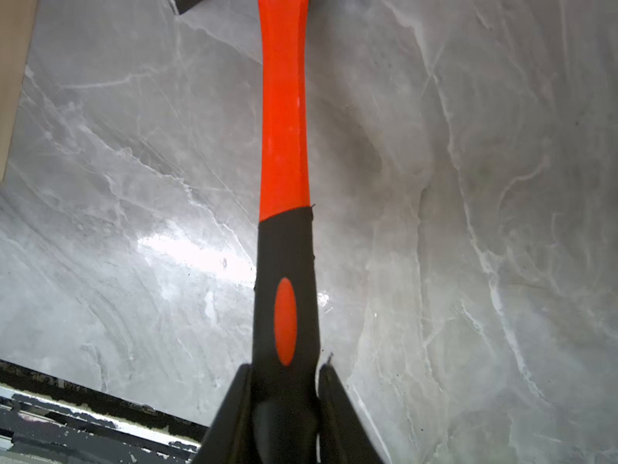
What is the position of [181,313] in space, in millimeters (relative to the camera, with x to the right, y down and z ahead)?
(-91, 54, 177)

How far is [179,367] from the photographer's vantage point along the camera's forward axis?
0.188 metres

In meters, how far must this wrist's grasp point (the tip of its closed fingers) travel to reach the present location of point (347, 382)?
0.132

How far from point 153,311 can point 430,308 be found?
198 millimetres

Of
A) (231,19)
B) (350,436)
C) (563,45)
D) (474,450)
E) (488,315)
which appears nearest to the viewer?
(350,436)

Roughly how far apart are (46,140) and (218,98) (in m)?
0.106

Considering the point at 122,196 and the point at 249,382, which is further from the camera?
the point at 122,196

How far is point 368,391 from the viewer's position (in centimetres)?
21.0

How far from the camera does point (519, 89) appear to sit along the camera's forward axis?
165 millimetres

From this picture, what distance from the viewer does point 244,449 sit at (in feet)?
0.225

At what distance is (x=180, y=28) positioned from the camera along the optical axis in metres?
0.135

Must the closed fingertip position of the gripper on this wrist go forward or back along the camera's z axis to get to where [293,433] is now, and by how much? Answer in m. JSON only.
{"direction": "back", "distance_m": 0.020}

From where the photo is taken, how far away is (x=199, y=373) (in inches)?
7.53

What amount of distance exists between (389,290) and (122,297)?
0.188m

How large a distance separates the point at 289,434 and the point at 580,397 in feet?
0.920

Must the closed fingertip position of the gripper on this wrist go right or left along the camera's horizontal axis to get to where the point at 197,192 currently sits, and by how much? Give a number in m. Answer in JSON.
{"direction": "left", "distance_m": 0.061}

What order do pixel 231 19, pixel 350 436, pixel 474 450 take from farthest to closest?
pixel 474 450
pixel 231 19
pixel 350 436

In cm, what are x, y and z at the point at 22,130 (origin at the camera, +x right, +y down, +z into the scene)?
(-17.0, -5.6, 13.7)

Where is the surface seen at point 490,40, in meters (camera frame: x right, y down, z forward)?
(0.100, -0.100, 0.156)

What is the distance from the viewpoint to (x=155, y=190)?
155 millimetres

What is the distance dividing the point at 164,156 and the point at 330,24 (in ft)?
0.386

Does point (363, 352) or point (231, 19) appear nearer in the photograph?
point (231, 19)

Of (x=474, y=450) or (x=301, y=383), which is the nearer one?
(x=301, y=383)

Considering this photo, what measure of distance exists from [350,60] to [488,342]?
20.9 cm

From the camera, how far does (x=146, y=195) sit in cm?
15.5

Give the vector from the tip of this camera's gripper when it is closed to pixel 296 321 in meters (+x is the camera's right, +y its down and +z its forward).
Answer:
(0.005, -0.023, -0.010)

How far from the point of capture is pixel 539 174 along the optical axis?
0.179m
